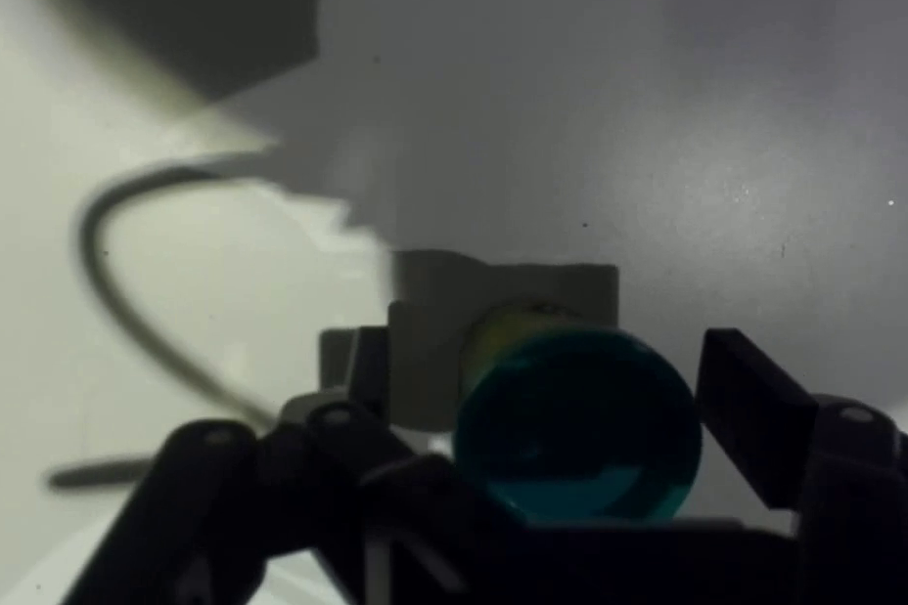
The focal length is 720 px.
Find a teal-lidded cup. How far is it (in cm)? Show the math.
Location: (578, 425)
Endpoints: (459, 406), (700, 428)
Span in pixels = sqrt((700 - 459)^2 + (428 - 406)^2) = 242 px
Actual span: about 5.1 cm
Depth = focal length * actual span / span in pixels = 720 * 5.1 / 242 = 15.2 cm
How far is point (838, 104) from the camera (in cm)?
18.8
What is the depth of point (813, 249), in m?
0.196
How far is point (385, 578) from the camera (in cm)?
10.0
